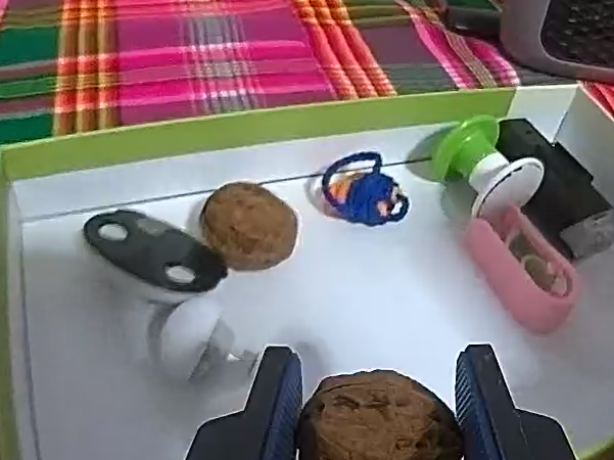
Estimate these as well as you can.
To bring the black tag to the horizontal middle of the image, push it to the right.
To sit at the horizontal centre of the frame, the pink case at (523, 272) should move left.
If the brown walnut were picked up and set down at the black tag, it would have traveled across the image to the left.
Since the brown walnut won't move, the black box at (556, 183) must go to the left in the image to meet it.
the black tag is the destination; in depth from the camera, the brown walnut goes farther
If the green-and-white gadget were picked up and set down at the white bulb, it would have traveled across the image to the left.
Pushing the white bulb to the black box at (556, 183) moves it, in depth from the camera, farther
